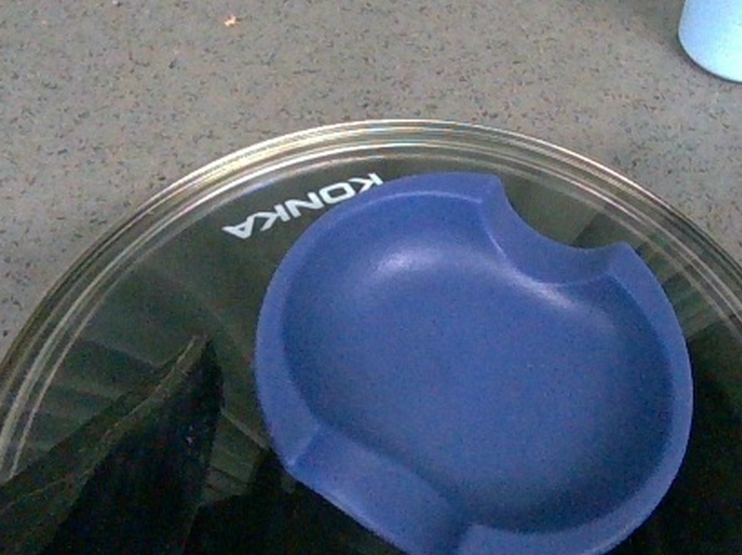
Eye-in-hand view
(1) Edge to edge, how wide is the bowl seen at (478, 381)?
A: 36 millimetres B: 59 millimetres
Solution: B
